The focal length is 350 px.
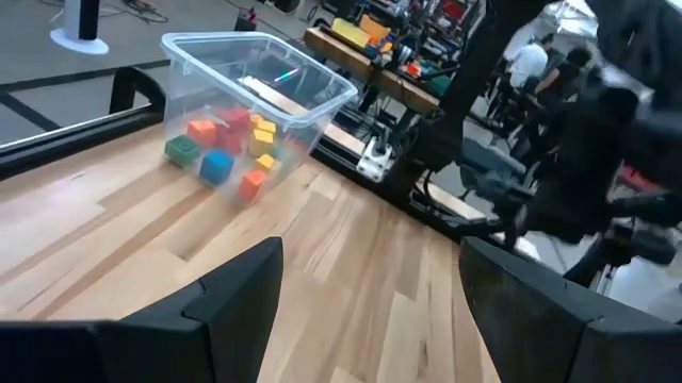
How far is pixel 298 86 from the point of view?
593mm

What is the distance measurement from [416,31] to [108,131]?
137.6cm

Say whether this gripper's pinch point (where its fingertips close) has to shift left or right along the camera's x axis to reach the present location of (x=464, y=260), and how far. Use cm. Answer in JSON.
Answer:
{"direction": "right", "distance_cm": 2.6}

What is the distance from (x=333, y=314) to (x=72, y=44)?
2720 millimetres

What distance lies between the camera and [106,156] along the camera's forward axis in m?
0.41

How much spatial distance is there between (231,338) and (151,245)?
0.33 meters

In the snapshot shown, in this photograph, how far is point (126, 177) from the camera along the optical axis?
39.6 centimetres

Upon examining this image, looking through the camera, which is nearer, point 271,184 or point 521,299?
point 521,299

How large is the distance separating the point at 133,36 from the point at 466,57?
9.776 feet

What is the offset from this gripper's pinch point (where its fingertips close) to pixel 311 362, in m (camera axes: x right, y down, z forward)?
(-0.040, 0.140, 0.216)

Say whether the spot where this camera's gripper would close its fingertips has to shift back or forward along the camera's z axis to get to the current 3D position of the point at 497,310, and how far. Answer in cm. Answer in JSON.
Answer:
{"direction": "back", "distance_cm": 2.5}

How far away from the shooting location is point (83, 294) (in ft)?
0.92

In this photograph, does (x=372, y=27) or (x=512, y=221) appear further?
(x=372, y=27)

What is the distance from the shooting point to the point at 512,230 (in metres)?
0.40

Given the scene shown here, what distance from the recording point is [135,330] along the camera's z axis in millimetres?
41

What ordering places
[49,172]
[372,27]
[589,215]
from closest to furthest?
[589,215] → [49,172] → [372,27]

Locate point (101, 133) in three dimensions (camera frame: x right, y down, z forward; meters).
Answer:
(-0.294, -0.074, 0.416)

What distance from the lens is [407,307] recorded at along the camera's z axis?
44.0 cm

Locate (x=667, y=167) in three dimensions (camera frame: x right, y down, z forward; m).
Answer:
(0.245, -0.020, 0.257)

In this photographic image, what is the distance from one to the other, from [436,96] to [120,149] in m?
1.45

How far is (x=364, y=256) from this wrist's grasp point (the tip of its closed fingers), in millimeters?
378

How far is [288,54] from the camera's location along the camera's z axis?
0.57 metres

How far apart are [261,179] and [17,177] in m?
0.24

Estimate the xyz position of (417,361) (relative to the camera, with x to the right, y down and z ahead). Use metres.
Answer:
(0.082, 0.186, 0.382)

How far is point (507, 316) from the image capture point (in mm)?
81

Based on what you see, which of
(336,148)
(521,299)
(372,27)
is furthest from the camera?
(372,27)

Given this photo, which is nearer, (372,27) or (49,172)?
(49,172)
